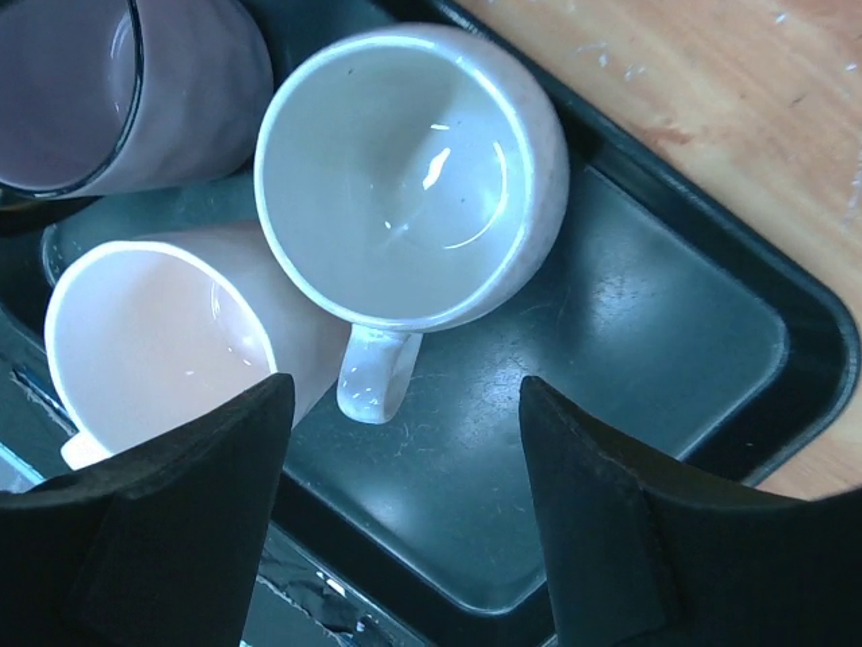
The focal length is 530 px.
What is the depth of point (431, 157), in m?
0.21
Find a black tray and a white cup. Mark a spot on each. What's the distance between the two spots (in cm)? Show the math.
Black tray: at (663, 316), depth ≈ 21.5 cm
White cup: at (411, 162), depth ≈ 21.2 cm
Difference in the image plane ≈ 12.1 cm
Depth difference = 21.5 - 21.2 = 0.3 cm
Total distance = √(difference in the image plane² + depth difference²) = √(12.1² + 0.3²) = 12.1 cm
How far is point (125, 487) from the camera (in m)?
0.07
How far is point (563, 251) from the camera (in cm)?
21.7
